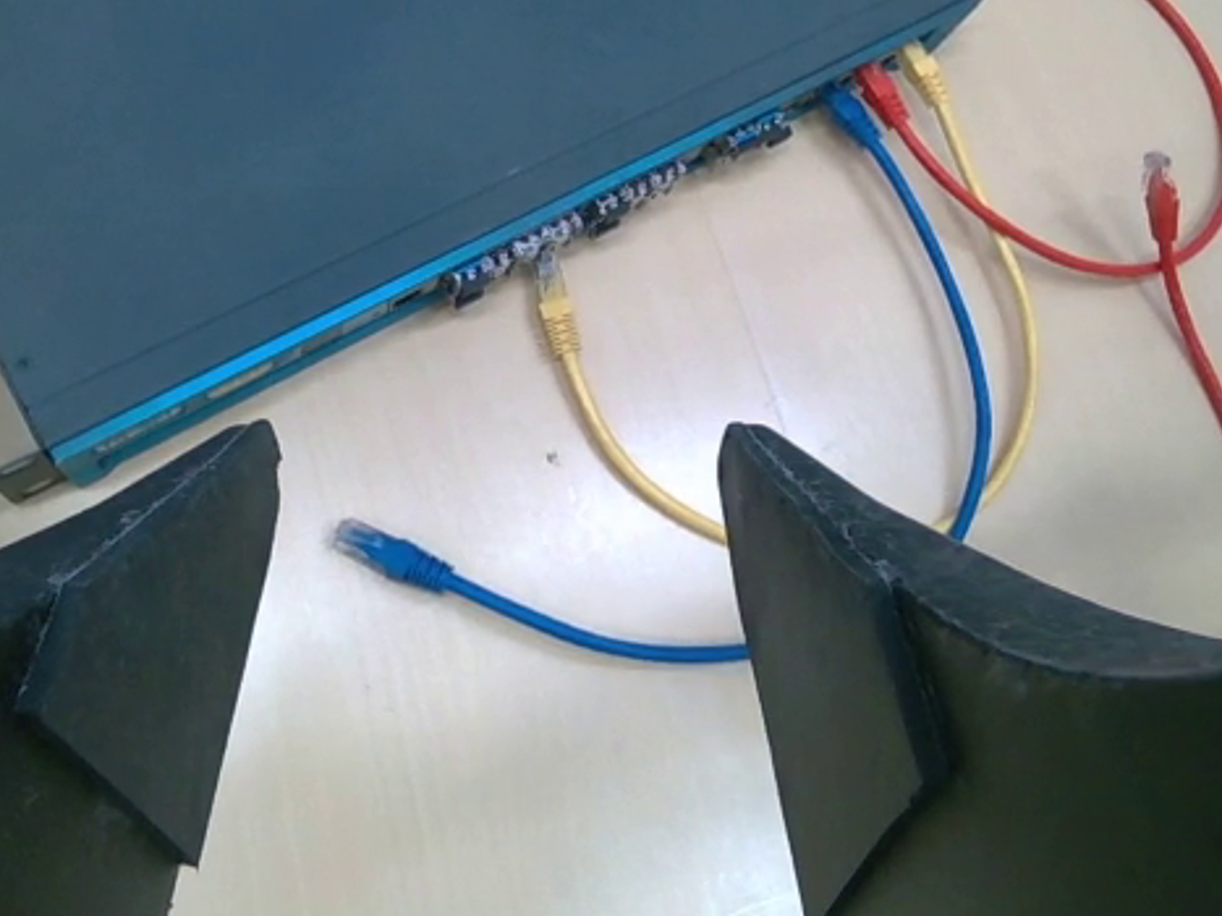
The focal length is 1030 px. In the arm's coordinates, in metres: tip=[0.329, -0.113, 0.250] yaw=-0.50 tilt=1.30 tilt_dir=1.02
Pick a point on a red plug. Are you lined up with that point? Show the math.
Red plug: at (877, 85)
Going straight down, the gripper lands at: (390, 632)
Error right in the picture ≈ 0.201 m
Error up in the picture ≈ 0.235 m
Picture right, in the arm's axes = (cos(yaw), sin(yaw)) = (cos(-0.50), sin(-0.50)) = (0.878, -0.479)
Picture up, in the arm's axes = (-sin(yaw), cos(yaw)) = (0.479, 0.878)
Move = error right × picture right + error up × picture up = 0.201 × (0.878, -0.479) + 0.235 × (0.479, 0.878) = (0.289, 0.110) m
New position = tip + move = (0.329, -0.113) + (0.289, 0.110) = (0.618, -0.003) m
Length of the move = √(0.289² + 0.110²) = 0.309 m
Lined up (within 0.02 m)? 0.309 ≥ 0.02, so no
